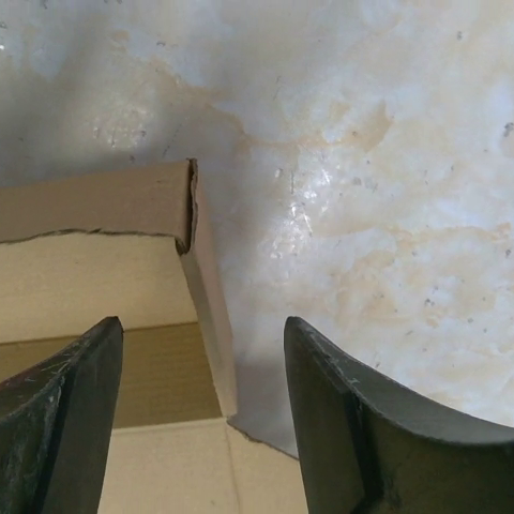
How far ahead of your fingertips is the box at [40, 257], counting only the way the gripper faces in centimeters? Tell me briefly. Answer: 4.9 cm ahead.
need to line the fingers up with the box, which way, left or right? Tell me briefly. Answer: left
